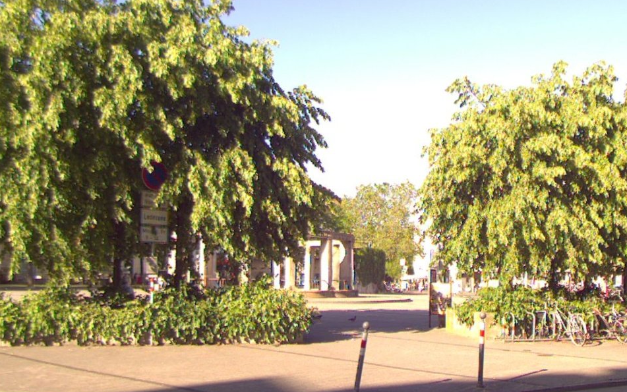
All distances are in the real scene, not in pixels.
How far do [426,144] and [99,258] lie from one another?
877 cm

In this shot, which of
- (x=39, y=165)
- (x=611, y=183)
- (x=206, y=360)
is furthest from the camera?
(x=611, y=183)

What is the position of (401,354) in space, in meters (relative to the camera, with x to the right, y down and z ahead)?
(1.65, 2.86, 11.85)

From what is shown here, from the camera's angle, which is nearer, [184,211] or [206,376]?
[206,376]

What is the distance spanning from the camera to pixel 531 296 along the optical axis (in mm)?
15648

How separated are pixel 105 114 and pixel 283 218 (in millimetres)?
3923

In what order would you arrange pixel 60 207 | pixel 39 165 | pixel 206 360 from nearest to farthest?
1. pixel 206 360
2. pixel 39 165
3. pixel 60 207

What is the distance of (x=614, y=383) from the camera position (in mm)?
9262

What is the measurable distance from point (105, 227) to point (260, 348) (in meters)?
4.37

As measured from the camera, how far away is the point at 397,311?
22.5 metres

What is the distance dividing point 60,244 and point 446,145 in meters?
9.76

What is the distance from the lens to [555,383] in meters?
9.20

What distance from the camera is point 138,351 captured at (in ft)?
39.6

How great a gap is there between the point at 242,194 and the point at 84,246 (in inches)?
143

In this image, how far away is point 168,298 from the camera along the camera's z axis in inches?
544

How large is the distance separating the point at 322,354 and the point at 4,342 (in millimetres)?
6301

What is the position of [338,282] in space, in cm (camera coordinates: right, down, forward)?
(146, 473, 3684)

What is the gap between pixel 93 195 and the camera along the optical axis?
13204 mm

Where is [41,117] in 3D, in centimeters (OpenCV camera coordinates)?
(-470, -127, 1225)

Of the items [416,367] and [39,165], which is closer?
[416,367]

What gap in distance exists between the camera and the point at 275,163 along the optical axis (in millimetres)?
14296

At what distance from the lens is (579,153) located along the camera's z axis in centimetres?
1483
